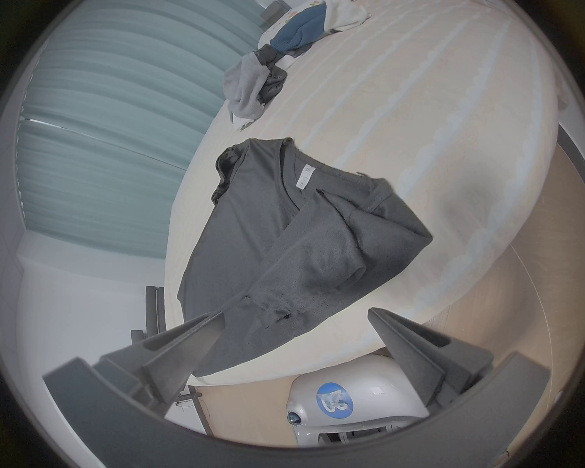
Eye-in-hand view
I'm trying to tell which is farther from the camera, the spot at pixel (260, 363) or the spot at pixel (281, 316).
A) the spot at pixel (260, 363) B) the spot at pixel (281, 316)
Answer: A) the spot at pixel (260, 363)
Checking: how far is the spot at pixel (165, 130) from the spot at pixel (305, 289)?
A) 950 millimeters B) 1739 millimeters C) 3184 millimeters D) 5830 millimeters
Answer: B) 1739 millimeters
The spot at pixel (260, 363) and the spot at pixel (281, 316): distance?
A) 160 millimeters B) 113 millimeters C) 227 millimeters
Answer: B) 113 millimeters
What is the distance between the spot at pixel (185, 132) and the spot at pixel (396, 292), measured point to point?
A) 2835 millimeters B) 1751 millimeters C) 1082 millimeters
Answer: B) 1751 millimeters
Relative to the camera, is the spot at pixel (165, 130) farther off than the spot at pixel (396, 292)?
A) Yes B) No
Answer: A) Yes
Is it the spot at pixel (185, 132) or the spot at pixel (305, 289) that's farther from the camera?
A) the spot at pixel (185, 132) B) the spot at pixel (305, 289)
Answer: A) the spot at pixel (185, 132)
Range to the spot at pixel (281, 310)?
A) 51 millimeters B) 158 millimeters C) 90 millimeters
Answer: B) 158 millimeters
